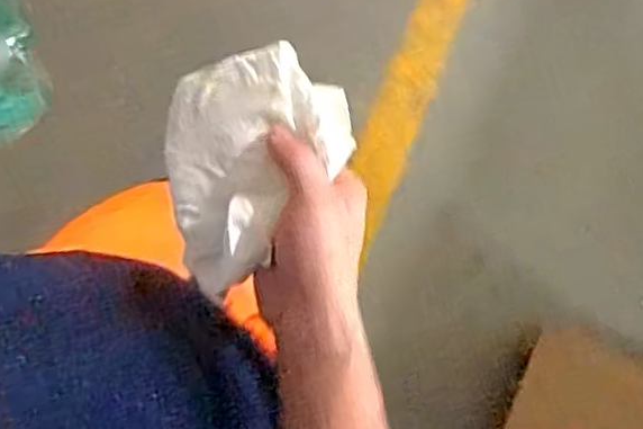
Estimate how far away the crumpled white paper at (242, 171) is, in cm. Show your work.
Edge pixels: (222, 60), (222, 300)
Actual size ≈ 14.4 cm
Apparent size = 300 - 60 = 240 px
Focal length ≈ 690 px
Depth = focal length · actual size / apparent size = 690 · 14.4 / 240 = 41.4 cm
